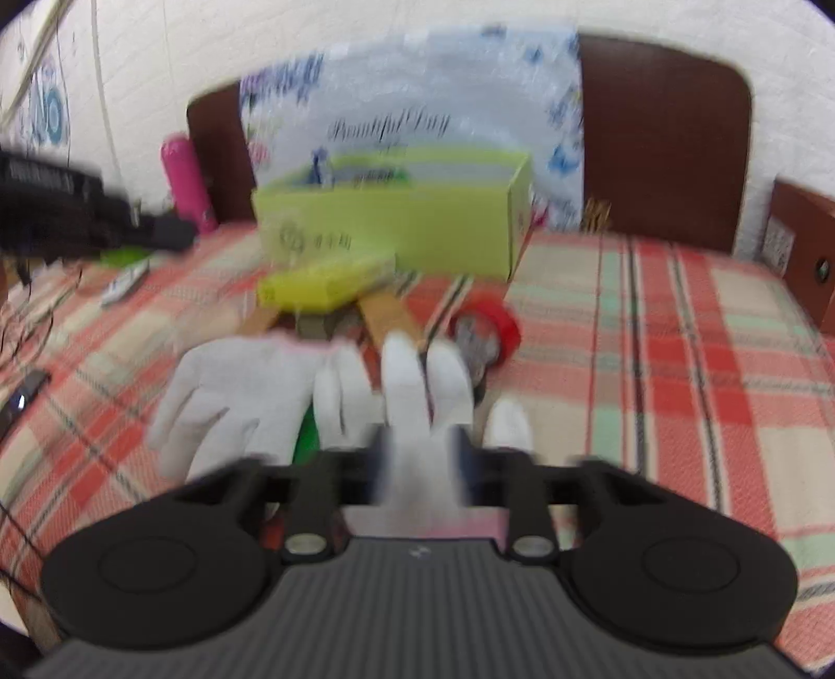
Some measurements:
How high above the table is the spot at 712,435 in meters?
Approx. 0.000m.
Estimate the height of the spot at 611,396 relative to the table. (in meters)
Approx. 0.000m.
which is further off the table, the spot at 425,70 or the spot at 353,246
The spot at 425,70.
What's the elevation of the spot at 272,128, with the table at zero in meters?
Approx. 0.146m.
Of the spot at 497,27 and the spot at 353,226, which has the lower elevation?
The spot at 353,226.
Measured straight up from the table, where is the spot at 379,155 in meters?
Approx. 0.085m.
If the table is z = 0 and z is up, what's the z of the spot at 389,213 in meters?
Approx. 0.063m.
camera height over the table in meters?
Approx. 0.181m.
